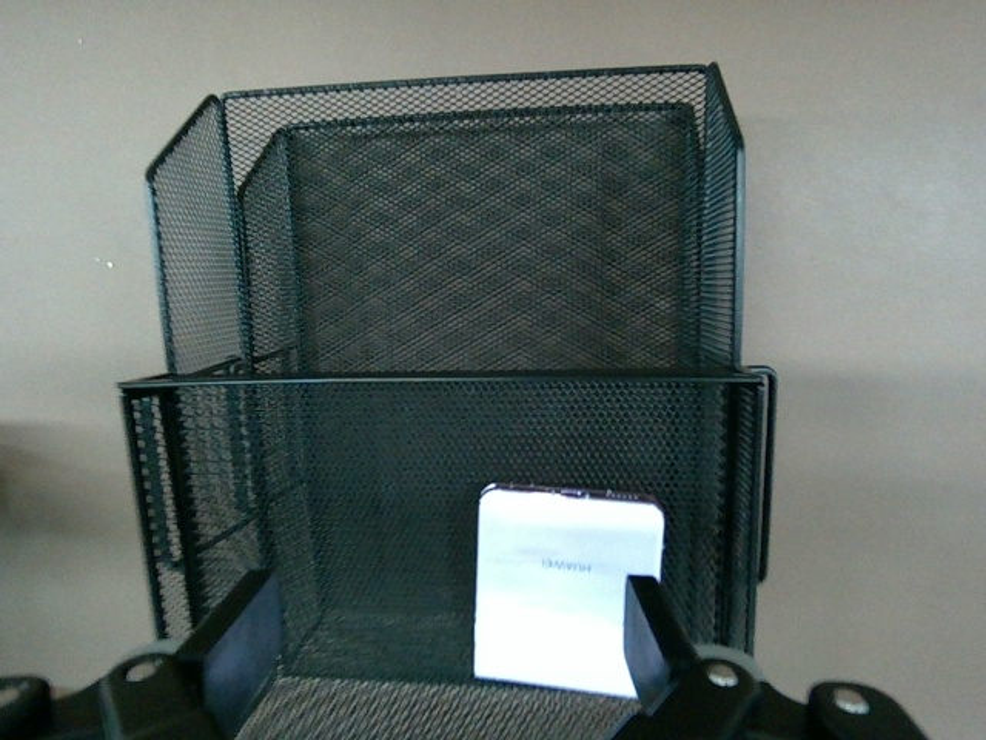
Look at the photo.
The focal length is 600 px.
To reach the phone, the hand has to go right.
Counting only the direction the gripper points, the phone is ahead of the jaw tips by 71 mm.
